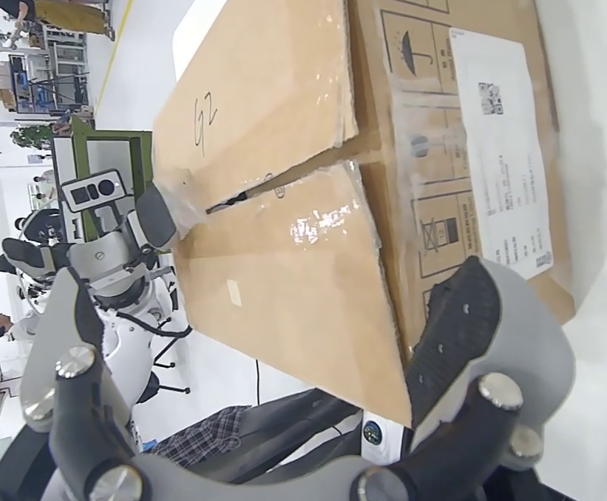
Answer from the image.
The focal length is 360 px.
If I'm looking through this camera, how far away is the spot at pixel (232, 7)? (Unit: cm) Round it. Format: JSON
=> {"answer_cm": 20}
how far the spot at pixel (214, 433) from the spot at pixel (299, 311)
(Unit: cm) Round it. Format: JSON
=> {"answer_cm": 84}
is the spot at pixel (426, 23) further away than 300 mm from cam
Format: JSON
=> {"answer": false}
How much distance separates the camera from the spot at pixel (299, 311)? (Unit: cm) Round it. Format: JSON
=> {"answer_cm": 21}
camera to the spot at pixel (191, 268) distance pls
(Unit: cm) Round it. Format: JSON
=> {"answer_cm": 35}
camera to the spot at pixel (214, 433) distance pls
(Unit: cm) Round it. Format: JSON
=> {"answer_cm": 88}
